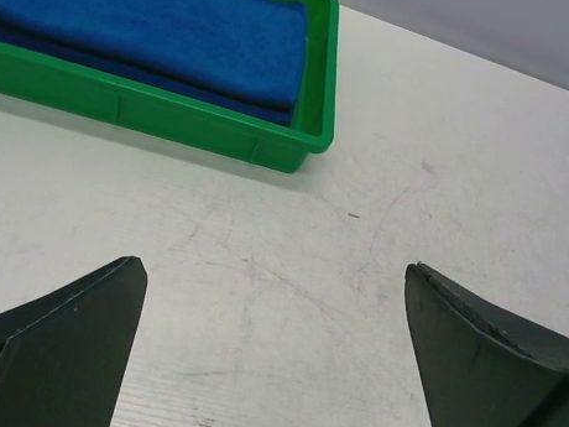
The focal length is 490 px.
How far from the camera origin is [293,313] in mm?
393

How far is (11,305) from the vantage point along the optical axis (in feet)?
1.084

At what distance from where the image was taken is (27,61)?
0.382 meters

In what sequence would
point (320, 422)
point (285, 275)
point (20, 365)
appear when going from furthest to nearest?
point (285, 275), point (320, 422), point (20, 365)

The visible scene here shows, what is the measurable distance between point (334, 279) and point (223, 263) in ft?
0.322

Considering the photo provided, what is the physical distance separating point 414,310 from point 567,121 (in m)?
0.687

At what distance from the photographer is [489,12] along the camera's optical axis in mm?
710

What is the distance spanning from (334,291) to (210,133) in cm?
17.5

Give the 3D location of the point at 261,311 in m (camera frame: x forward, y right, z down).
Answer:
(0.386, -0.018, 0.077)

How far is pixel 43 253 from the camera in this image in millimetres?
357

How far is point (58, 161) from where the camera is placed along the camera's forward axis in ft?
1.317

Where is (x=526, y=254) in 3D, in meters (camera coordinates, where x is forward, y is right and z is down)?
(0.515, 0.259, 0.044)

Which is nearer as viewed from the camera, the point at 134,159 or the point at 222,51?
the point at 134,159

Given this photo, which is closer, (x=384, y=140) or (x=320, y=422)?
(x=320, y=422)

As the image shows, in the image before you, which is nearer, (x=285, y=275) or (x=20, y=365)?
(x=20, y=365)

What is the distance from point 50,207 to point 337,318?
24.5cm

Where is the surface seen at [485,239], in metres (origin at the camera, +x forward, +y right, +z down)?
(0.507, 0.211, 0.027)

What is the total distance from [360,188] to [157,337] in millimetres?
247

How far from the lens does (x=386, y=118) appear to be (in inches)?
22.29

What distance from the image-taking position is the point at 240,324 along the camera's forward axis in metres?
0.374

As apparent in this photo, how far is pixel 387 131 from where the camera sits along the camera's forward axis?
55.3cm

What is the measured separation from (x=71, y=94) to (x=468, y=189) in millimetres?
414

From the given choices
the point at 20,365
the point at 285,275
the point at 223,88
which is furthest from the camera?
the point at 223,88
